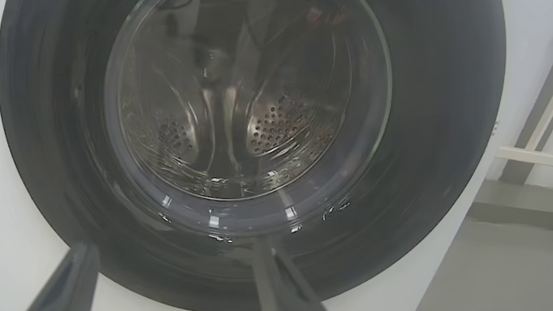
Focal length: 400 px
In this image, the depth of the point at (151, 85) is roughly 16.6 inches.
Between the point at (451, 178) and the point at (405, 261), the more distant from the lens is the point at (405, 261).
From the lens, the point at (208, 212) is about 19.2 inches away.
